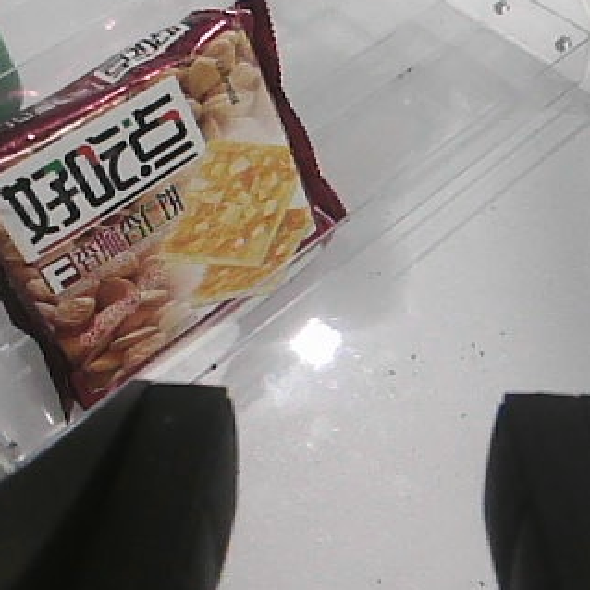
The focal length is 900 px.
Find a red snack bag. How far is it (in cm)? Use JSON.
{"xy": [150, 198], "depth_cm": 34.6}
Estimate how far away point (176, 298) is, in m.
0.37
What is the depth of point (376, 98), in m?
0.50
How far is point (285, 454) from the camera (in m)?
0.38
